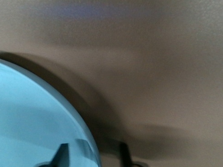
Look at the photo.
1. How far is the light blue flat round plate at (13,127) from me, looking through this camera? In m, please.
0.167 m
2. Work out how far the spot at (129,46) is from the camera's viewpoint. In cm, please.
12.1 cm
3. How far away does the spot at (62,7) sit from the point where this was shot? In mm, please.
120 mm
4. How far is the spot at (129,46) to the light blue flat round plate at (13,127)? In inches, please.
5.4 in
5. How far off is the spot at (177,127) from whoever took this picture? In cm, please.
13.8 cm
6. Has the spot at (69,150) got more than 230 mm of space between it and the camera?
no
